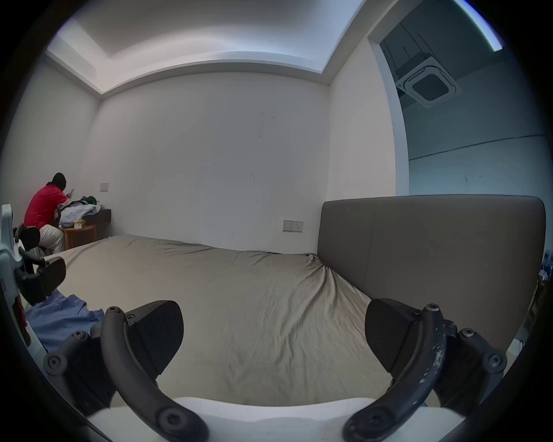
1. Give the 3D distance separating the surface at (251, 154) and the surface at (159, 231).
About 1.12 m
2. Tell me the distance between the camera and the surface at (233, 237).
About 1.40 m
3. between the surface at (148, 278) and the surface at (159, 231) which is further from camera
The surface at (159, 231)
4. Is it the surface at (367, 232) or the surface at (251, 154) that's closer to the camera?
The surface at (367, 232)
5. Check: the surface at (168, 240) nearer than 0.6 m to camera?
Nope
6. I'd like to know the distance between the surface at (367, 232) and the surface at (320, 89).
About 1.63 m
